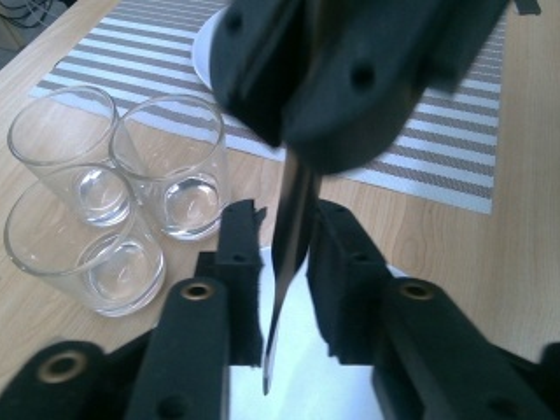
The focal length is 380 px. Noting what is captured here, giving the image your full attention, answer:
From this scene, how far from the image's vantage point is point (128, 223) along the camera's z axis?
0.19m

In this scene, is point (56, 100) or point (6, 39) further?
point (6, 39)

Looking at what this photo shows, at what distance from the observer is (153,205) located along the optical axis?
0.24 m

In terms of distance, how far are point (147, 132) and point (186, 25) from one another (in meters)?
0.17

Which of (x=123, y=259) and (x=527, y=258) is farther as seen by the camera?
(x=527, y=258)

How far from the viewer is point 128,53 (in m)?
0.41

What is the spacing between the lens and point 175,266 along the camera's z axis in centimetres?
27.1

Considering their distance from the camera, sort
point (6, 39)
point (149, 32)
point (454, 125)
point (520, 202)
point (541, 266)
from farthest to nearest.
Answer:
point (6, 39) → point (149, 32) → point (454, 125) → point (520, 202) → point (541, 266)

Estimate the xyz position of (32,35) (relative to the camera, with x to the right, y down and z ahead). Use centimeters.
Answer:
(-102.4, -72.2, 145.9)

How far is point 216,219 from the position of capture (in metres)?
0.28

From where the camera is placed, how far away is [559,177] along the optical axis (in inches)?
12.29

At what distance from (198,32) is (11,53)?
1.43 meters

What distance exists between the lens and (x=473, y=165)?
0.32 m

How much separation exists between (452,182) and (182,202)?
0.21 m

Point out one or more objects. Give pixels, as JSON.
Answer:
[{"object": "knife", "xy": [289, 237]}]

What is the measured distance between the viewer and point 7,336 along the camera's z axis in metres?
0.24

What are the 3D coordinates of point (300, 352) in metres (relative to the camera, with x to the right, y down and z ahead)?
(0.012, 0.087, 0.234)

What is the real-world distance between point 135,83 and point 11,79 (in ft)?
0.49
